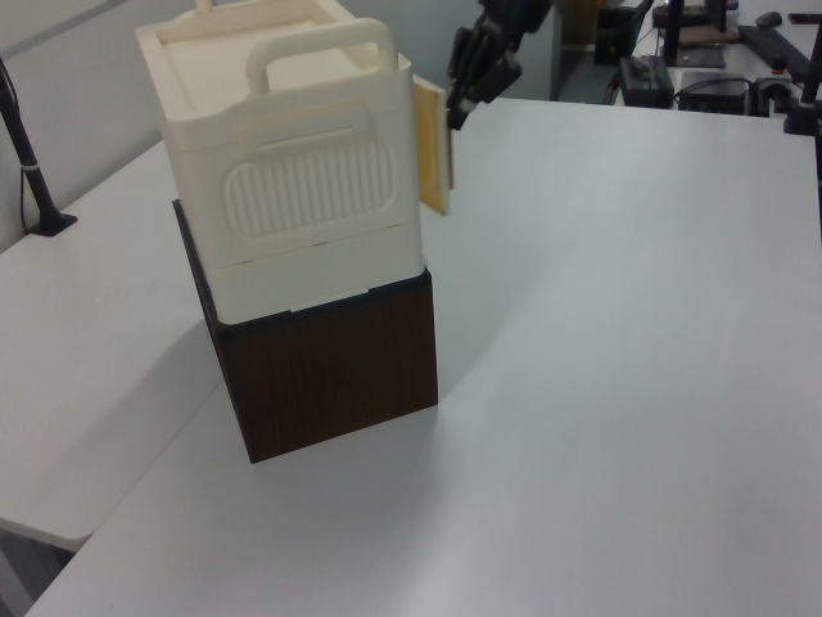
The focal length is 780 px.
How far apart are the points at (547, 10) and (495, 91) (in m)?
0.099
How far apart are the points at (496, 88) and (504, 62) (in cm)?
3.5
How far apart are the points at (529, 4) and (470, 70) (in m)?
0.090
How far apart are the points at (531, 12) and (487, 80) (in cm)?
8.1
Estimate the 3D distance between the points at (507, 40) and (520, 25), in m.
0.020
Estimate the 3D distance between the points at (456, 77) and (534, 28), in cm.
10.2
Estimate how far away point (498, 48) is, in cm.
82.3
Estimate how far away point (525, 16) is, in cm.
81.1
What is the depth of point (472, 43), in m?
0.860
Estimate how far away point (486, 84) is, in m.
0.829
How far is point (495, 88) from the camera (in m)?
0.834
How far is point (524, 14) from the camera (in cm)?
81.0
